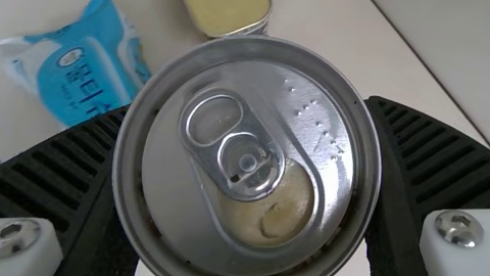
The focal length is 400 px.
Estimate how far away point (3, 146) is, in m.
0.282
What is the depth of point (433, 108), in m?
0.317
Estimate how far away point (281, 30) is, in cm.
32.5
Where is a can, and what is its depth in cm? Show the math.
Location: (246, 173)
Edge pixels: (132, 244), (362, 102)
Apparent size = sqrt((362 - 132)**2 + (244 - 102)**2) = 270 px
True size ~ 5.7 cm
Depth = focal length * true size / apparent size = 400 * 5.7 / 270 = 8.4 cm
